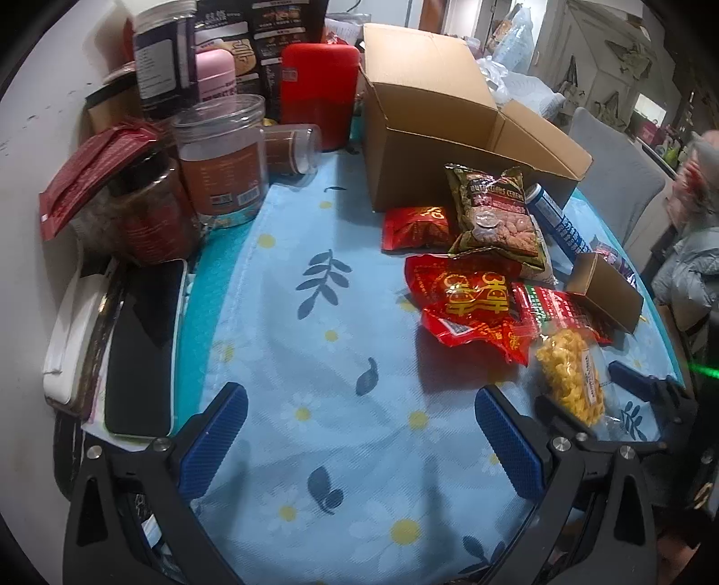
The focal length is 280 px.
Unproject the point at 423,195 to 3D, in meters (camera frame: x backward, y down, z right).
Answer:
(-0.255, -0.108, 0.065)

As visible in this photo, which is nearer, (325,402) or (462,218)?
(325,402)

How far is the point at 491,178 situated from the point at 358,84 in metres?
0.258

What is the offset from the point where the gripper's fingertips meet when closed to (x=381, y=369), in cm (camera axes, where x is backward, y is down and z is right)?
(-4.6, 0.7, 1.5)

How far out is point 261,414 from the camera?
15.1 cm

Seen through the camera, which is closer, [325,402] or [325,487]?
[325,487]

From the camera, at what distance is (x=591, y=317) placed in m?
0.217

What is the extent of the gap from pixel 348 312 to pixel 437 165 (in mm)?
158

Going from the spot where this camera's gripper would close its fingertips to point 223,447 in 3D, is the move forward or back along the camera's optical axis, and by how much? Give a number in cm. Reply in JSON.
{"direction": "back", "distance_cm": 5.0}

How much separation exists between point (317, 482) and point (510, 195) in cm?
25.1

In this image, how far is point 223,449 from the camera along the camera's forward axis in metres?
0.080

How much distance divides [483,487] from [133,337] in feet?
0.893

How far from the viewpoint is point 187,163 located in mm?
179

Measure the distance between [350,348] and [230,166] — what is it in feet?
0.580

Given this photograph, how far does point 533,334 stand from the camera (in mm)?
193

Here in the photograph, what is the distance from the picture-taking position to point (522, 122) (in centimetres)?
33.8

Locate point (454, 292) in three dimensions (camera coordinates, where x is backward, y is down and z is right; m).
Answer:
(-0.186, -0.009, 0.068)

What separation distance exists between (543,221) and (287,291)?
0.259 m

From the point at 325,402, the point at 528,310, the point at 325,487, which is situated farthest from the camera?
the point at 528,310

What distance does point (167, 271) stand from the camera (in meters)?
0.196

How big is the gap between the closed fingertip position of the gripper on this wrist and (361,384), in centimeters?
4.1

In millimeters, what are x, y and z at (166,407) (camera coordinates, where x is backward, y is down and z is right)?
(-141, 68, -127)

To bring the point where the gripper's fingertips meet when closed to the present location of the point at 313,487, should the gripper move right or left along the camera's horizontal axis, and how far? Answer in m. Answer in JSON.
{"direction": "left", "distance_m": 0.025}

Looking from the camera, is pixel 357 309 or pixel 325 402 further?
pixel 357 309

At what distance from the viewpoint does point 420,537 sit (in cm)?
11.4

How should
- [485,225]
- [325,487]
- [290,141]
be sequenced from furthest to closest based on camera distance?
[290,141], [485,225], [325,487]

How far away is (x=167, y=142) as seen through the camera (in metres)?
0.177
